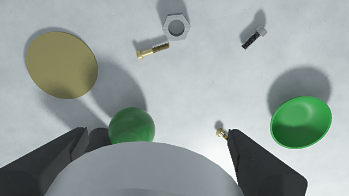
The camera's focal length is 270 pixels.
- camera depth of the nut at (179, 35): 14in
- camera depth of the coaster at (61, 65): 15in
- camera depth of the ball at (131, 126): 14in
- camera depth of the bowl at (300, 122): 16in
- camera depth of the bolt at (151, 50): 14in
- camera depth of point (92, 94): 16in
